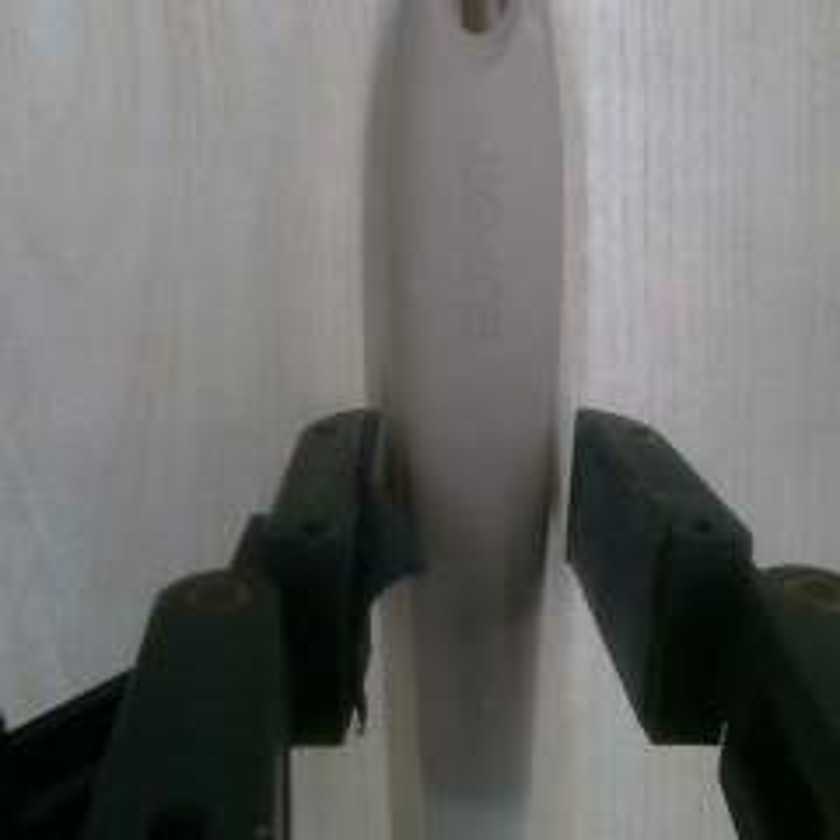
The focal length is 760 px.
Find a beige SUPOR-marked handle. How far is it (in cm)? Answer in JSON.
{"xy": [474, 117], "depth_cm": 8.1}
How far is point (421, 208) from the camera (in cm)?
8.3
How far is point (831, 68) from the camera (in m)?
0.115
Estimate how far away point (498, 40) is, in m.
0.079
